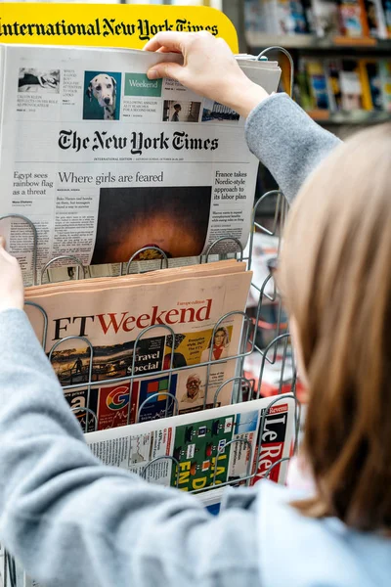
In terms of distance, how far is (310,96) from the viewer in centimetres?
260

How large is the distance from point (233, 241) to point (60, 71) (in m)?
0.30

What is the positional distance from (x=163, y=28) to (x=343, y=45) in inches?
73.7

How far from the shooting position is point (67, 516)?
1.60 ft

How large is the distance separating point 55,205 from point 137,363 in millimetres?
210

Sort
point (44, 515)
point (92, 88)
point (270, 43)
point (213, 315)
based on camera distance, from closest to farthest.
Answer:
1. point (44, 515)
2. point (92, 88)
3. point (213, 315)
4. point (270, 43)

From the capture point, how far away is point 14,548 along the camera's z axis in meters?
0.51

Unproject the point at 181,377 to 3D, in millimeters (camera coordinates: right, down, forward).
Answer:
(-18, 104, 806)

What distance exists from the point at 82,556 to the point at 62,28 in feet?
1.71

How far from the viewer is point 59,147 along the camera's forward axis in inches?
26.4

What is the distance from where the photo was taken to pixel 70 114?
0.66m

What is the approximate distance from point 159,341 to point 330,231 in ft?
1.29

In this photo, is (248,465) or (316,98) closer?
(248,465)

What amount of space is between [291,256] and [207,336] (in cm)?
38

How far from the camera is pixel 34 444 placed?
0.51 meters

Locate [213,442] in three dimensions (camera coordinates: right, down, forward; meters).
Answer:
(0.02, 0.19, 0.81)

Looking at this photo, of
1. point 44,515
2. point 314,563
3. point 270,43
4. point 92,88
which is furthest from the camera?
point 270,43

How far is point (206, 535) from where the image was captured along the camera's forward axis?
458 millimetres

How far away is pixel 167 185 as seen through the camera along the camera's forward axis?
749 mm

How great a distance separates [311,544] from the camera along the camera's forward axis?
410mm

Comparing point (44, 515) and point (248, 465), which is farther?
point (248, 465)

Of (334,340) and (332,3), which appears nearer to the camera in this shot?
(334,340)

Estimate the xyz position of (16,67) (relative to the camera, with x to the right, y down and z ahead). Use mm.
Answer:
(-170, -215, 616)
